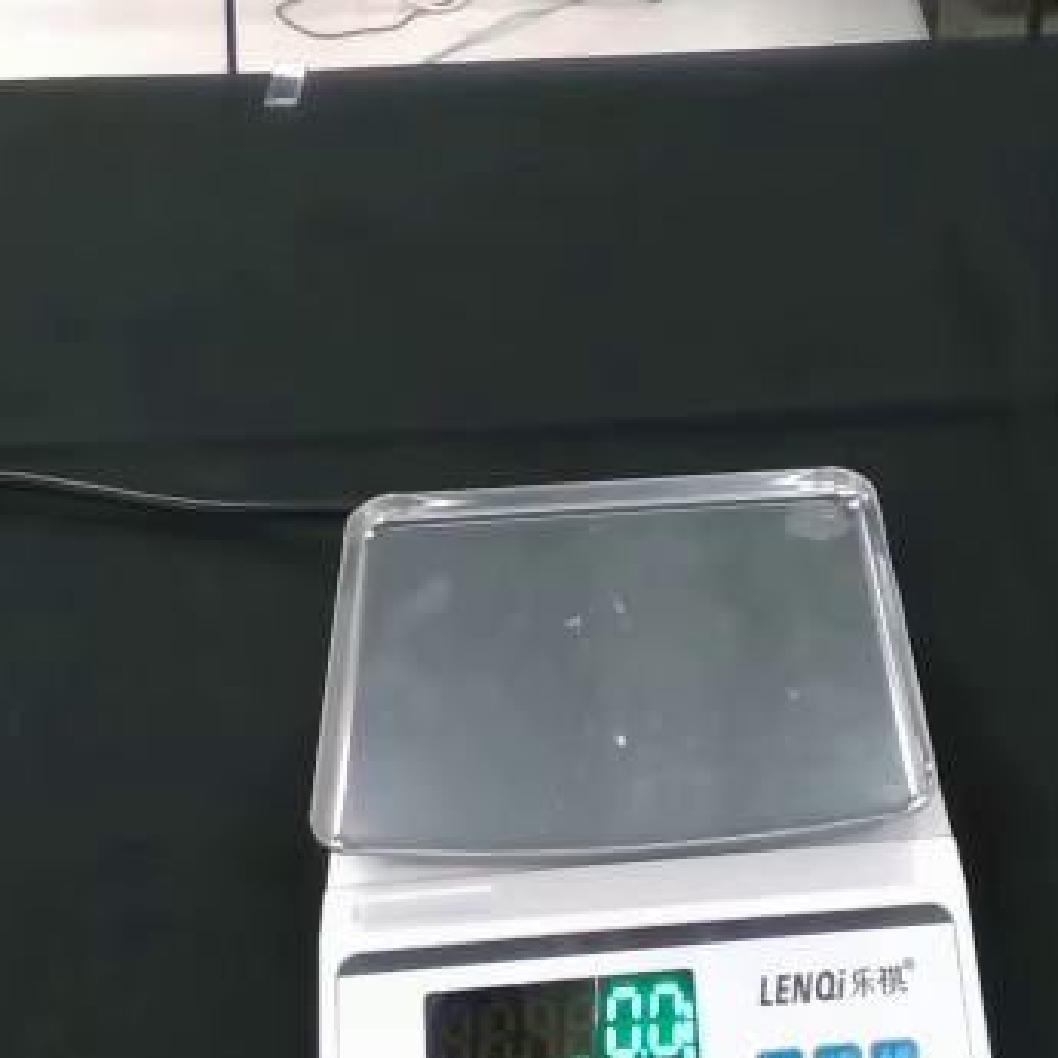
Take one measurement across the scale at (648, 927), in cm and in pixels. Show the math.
Actual span ≈ 18.2 cm
Edge pixels: (330, 864), (945, 828)
Span in pixels = √((945 - 330)² + (864 - 828)²) = 616 px
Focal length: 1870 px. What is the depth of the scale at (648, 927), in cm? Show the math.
Depth = focal length × actual span / span in pixels = 1870 × 18.2 / 616 = 55.2 cm
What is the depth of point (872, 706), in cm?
57.9
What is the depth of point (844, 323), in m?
0.849
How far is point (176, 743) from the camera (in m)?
0.663
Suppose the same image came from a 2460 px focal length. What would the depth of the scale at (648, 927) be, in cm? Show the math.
Depth = focal length × actual span / span in pixels = 2460 × 18.2 / 616 = 72.7 cm
